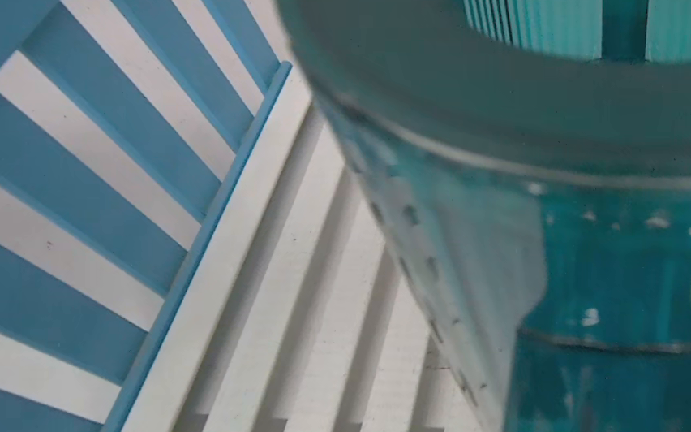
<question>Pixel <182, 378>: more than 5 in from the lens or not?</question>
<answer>yes</answer>
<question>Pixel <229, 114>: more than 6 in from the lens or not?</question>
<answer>yes</answer>
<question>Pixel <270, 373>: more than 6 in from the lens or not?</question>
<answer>yes</answer>
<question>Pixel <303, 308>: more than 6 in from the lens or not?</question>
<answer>yes</answer>
